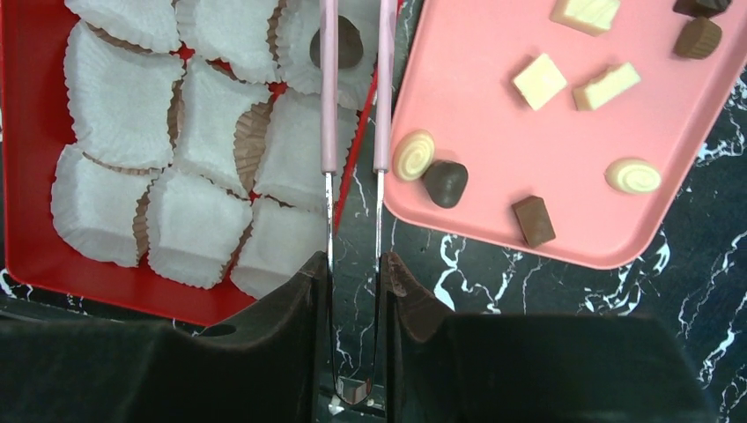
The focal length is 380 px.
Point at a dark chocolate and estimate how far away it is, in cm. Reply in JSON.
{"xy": [447, 175], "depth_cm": 26.4}
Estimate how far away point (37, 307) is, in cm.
32.3
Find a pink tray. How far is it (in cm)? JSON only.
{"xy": [540, 153], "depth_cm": 28.3}
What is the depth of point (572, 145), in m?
0.282
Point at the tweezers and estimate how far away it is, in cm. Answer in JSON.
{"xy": [351, 396], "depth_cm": 35.8}
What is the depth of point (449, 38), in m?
0.257
